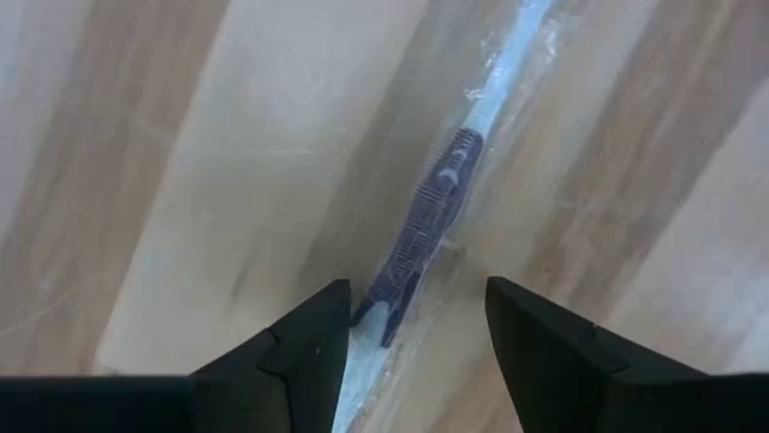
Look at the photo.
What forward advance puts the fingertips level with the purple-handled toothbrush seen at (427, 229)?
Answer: Roughly 0.6 centimeters
